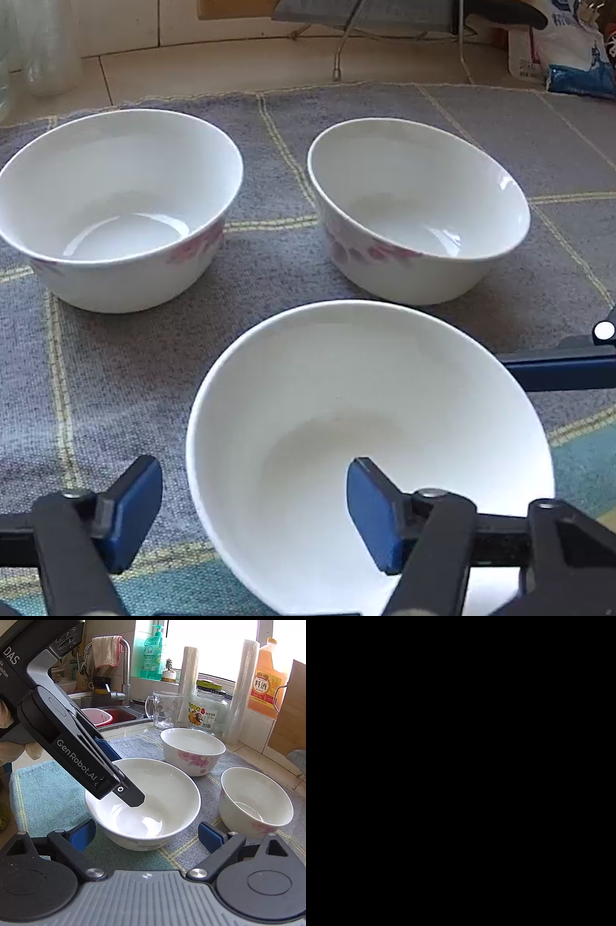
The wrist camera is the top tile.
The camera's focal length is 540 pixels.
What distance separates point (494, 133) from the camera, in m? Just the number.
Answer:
0.404
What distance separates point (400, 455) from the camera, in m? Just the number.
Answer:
0.181
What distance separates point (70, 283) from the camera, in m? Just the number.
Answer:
0.191
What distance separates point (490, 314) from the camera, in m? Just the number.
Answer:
0.268
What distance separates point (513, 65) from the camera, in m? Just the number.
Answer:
0.516
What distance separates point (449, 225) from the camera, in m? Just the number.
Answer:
0.287
